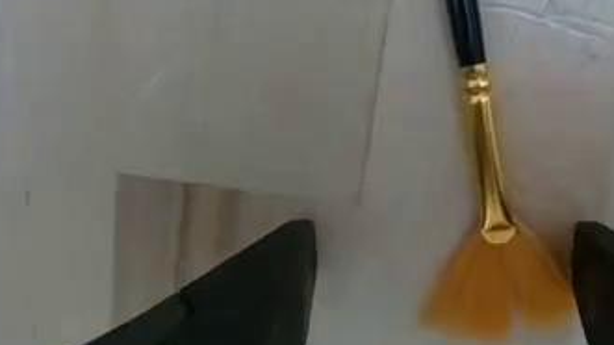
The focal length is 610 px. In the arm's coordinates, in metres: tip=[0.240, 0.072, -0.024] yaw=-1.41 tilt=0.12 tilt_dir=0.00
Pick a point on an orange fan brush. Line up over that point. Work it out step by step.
Orange fan brush: at (485, 236)
Spot straight below the gripper: (447, 246)
Offset right in the picture ≈ 0.005 m
Offset up in the picture ≈ 0.006 m
Picture right, in the arm's axes = (cos(yaw), sin(yaw)) = (cos(-1.41), sin(-1.41)) = (0.160, -0.987)
Picture up, in the arm's axes = (-sin(yaw), cos(yaw)) = (0.987, 0.160)
Move = offset right · picture right + offset up · picture up = 0.005 · (0.160, -0.987) + 0.006 · (0.987, 0.160) = (0.007, -0.004) m
Goal = tip + move = (0.240, 0.072) + (0.007, -0.004) = (0.247, 0.068) m
Distance to move = √(0.007² + (-0.004)²) = 0.008 m
Lined up already (within 0.02 m)? 0.008 < 0.02, so yes
